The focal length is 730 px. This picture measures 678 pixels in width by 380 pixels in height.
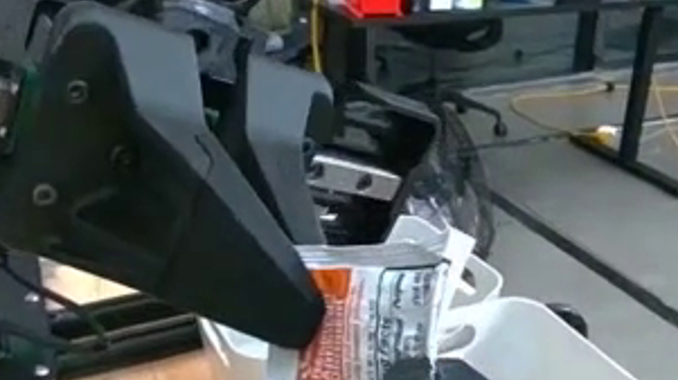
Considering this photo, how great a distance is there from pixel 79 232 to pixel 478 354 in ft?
1.182

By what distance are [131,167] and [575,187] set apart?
304.2 centimetres

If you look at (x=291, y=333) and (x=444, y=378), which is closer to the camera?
(x=444, y=378)

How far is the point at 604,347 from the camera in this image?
6.477 ft

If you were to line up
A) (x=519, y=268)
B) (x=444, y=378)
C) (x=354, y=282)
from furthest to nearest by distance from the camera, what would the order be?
(x=519, y=268) → (x=354, y=282) → (x=444, y=378)

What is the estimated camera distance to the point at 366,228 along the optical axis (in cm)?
24.9

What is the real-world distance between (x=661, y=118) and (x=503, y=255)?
184.4cm

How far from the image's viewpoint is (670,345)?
1.978 metres

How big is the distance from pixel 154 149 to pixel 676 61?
5.223m

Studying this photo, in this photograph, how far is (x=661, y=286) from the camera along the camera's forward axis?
2.274m

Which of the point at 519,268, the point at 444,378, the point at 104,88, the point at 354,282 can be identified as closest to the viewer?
the point at 444,378

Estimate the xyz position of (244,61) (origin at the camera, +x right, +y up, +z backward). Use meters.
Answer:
(-0.023, 0.031, -0.183)

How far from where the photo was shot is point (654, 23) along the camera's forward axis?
300.4 centimetres

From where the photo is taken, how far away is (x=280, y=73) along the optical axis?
190 millimetres

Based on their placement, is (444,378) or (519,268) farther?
(519,268)

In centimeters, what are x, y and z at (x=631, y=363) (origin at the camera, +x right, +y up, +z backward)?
(79.8, -47.0, -190.5)

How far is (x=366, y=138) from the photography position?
9.16 inches

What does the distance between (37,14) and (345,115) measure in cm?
8.8

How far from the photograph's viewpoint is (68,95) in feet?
0.504

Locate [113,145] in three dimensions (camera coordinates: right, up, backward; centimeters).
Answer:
(-4.8, 0.9, -16.0)

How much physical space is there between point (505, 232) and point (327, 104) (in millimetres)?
2536

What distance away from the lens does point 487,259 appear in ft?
8.046
